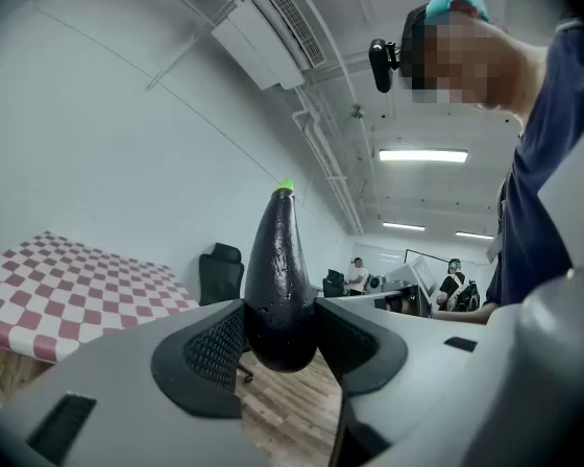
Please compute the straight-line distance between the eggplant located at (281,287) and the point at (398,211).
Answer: Just about 584 centimetres.
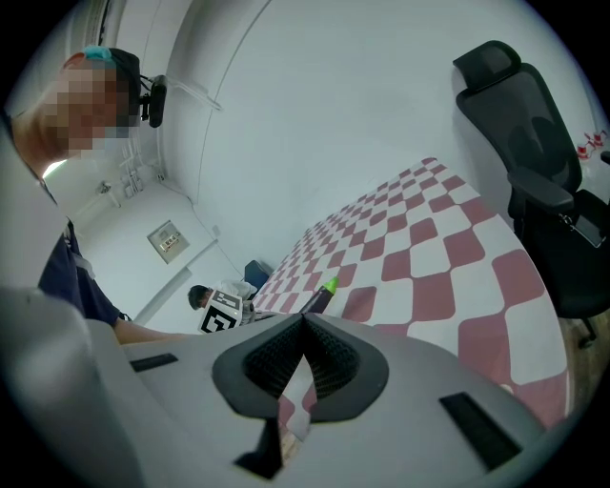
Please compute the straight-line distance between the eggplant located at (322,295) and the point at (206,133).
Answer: Just about 175 centimetres.
